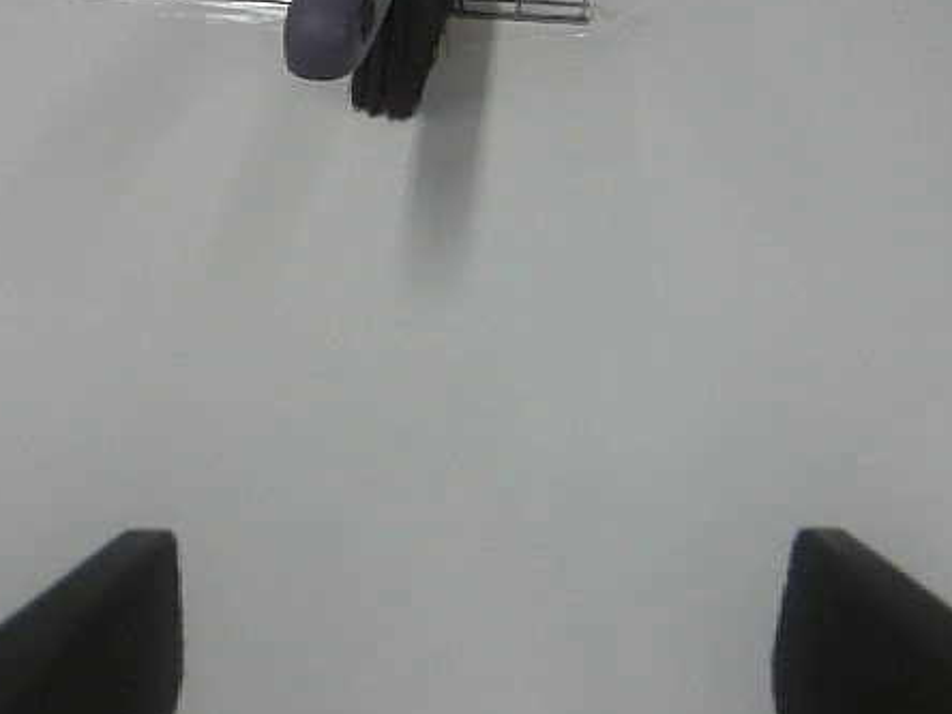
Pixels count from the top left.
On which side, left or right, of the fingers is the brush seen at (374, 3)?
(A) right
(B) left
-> B
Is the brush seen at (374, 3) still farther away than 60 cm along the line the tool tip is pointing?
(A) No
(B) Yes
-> A
